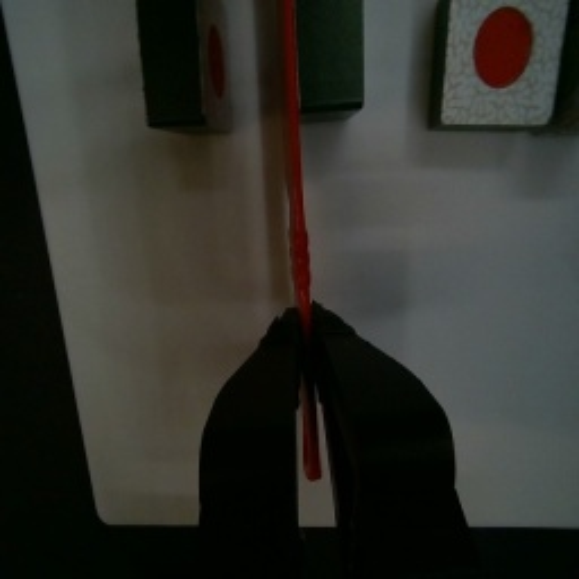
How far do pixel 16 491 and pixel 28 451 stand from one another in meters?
0.023

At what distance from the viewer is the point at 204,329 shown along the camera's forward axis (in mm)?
171

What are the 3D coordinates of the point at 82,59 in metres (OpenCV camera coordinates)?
(-0.089, -0.073, 0.149)

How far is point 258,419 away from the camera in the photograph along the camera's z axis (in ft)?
0.248

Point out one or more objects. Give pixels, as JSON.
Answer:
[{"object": "knife", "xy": [295, 159]}]

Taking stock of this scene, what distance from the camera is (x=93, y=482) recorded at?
19.5 centimetres

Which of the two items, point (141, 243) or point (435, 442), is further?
point (141, 243)

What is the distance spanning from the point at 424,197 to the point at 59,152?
0.162 meters

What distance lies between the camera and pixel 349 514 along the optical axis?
99 millimetres

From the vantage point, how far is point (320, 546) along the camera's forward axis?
0.196 m

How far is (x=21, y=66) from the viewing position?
0.151m

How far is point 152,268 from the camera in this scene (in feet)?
0.545

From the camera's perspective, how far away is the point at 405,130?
0.147 meters

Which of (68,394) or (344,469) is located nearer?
(344,469)

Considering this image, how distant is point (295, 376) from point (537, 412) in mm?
144

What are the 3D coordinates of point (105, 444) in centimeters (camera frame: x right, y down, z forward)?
(-10.1, 6.2, 18.9)

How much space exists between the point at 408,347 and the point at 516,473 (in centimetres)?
7.8
